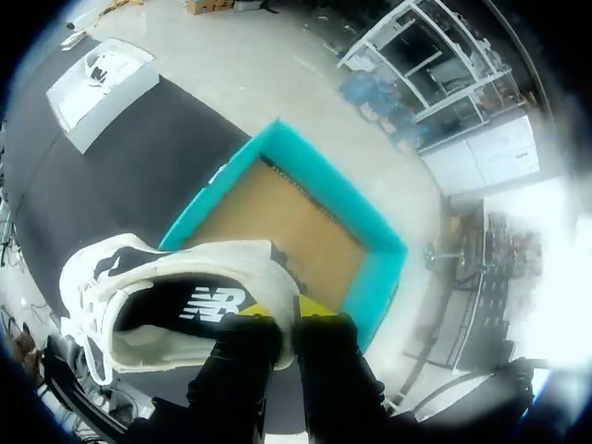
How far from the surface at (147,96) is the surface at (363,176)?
Approximately 170.6 cm.

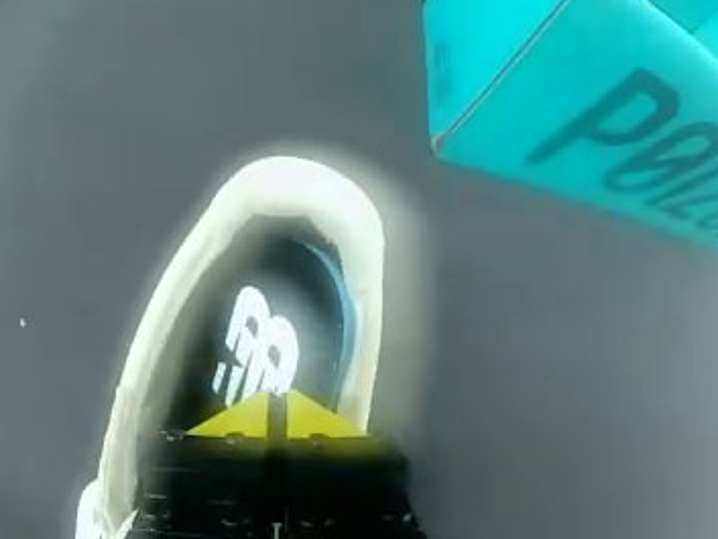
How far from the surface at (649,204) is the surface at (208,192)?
Approximately 30.1 cm.

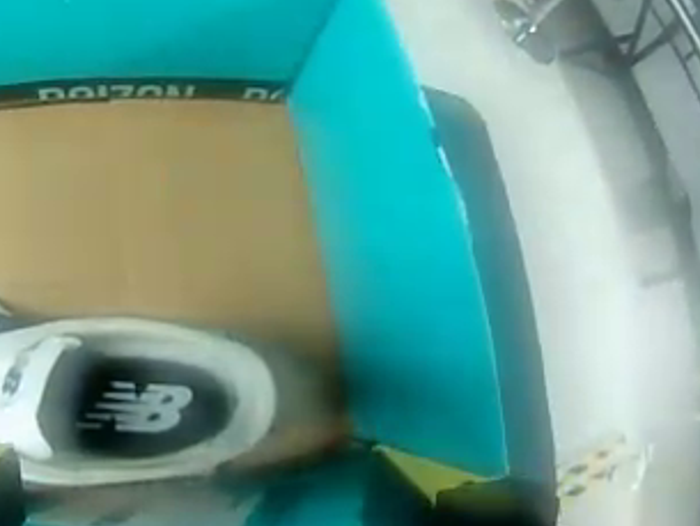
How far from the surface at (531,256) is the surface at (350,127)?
Approximately 145.7 cm.

